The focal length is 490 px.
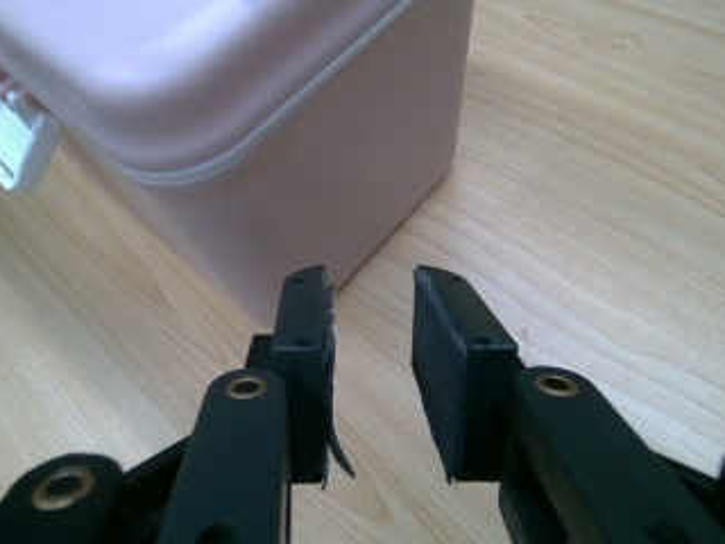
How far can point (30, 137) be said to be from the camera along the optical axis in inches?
6.42

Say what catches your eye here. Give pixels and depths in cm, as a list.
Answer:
- white latch (7, 134): 18.1 cm

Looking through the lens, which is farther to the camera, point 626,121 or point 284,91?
point 626,121

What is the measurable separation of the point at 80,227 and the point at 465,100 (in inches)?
9.74

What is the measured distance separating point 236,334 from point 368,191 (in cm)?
10.0

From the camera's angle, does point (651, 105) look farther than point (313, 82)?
Yes

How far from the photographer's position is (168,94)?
4.56 inches

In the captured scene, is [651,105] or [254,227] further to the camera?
[651,105]

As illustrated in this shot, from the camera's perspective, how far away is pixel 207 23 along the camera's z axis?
0.117m

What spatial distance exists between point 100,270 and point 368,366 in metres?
0.163

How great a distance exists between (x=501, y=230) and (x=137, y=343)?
19.8 centimetres

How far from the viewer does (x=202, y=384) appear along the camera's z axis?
9.24 inches

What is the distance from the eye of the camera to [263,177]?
0.485 ft

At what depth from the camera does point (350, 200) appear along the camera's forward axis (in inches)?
7.92

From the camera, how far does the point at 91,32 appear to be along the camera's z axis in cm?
12.0

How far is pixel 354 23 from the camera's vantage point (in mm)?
141

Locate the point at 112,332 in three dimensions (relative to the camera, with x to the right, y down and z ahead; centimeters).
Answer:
(-13.3, 3.2, 25.3)

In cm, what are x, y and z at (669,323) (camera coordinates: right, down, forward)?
(13.8, 2.3, 23.0)
